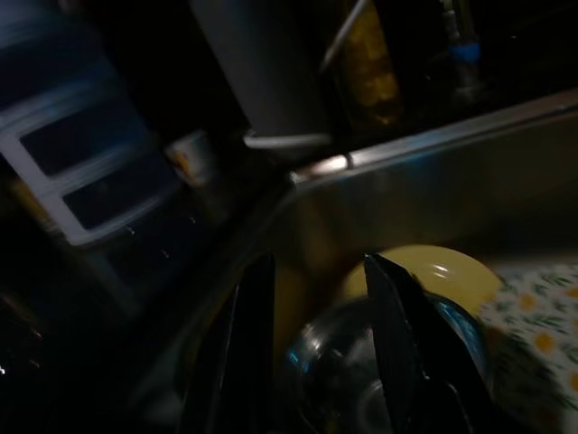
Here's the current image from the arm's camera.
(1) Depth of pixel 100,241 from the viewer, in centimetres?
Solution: 54.9 centimetres
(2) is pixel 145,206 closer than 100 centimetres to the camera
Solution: Yes
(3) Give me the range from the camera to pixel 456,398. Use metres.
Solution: 0.063 metres
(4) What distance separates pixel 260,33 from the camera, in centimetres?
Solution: 42.6 centimetres
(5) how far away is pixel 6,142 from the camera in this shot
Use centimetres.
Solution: 51.4 centimetres
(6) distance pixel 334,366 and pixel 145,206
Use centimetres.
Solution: 38.1 centimetres
